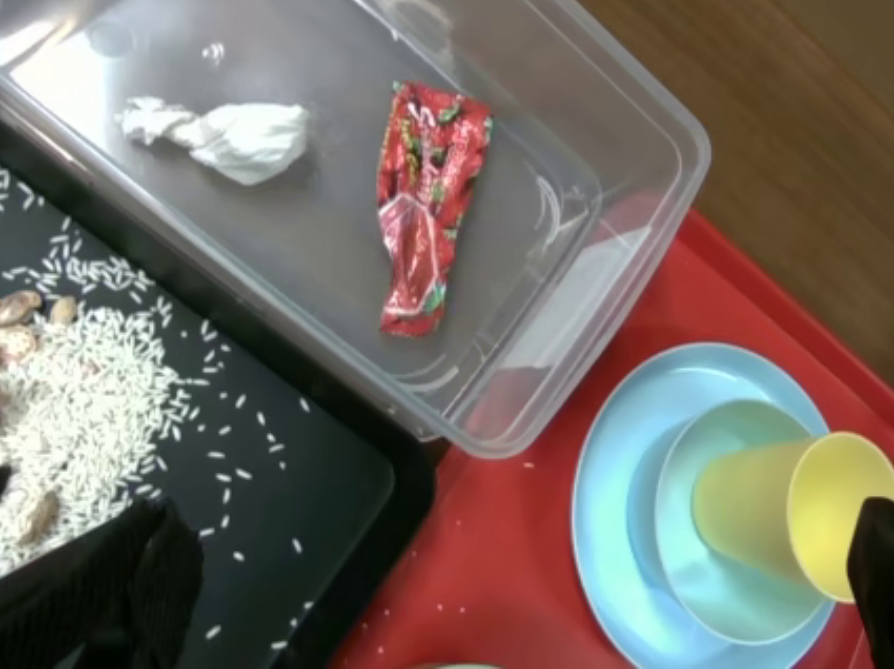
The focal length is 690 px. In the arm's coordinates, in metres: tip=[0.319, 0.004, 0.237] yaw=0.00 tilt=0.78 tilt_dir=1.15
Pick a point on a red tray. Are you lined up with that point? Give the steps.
Red tray: at (478, 602)
Where the gripper would land, going straight down: (323, 480)
Gap right in the image ≈ 0.078 m
Gap up in the image ≈ -0.057 m
Image right, in the arm's axes = (cos(yaw), sin(yaw)) = (cos(0.00), sin(0.00)) = (1.000, 0.000)
Image up, in the arm's axes = (-sin(yaw), cos(yaw)) = (0.000, 1.000)
Move = gap right * image right + gap up * image up = 0.078 * (1.000, 0.000) + (-0.057) * (0.000, 1.000) = (0.078, -0.057) m
New position = tip + move = (0.319, 0.004) + (0.078, -0.057) = (0.397, -0.053) m
Length of the move = sqrt(0.078^2 + (-0.057)^2) = 0.097 m
Lined up (within 0.02 m)? 0.097 >= 0.02, so no
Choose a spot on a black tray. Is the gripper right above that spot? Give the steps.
Black tray: at (348, 497)
Where the gripper would land, going straight down: (323, 480)
Gap right in the image ≈ 0.012 m
Gap up in the image ≈ -0.007 m
Image right, in the arm's axes = (cos(yaw), sin(yaw)) = (cos(0.00), sin(0.00)) = (1.000, 0.000)
Image up, in the arm's axes = (-sin(yaw), cos(yaw)) = (0.000, 1.000)
Move = gap right * image right + gap up * image up = 0.012 * (1.000, 0.000) + (-0.007) * (0.000, 1.000) = (0.012, -0.007) m
New position = tip + move = (0.319, 0.004) + (0.012, -0.007) = (0.331, -0.003) m
Length of the move = sqrt(0.012^2 + (-0.007)^2) = 0.014 m
Lined up (within 0.02 m)? 0.014 < 0.02, so yes
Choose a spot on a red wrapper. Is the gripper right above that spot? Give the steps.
Red wrapper: at (436, 135)
Where the gripper would land, going straight down: (323, 480)
Gap right in the image ≈ 0.042 m
Gap up in the image ≈ 0.176 m
Image right, in the arm's axes = (cos(yaw), sin(yaw)) = (cos(0.00), sin(0.00)) = (1.000, 0.000)
Image up, in the arm's axes = (-sin(yaw), cos(yaw)) = (0.000, 1.000)
Move = gap right * image right + gap up * image up = 0.042 * (1.000, 0.000) + 0.176 * (0.000, 1.000) = (0.042, 0.176) m
New position = tip + move = (0.319, 0.004) + (0.042, 0.176) = (0.361, 0.180) m
Length of the move = sqrt(0.042^2 + 0.176^2) = 0.181 m
Lined up (within 0.02 m)? 0.181 >= 0.02, so no
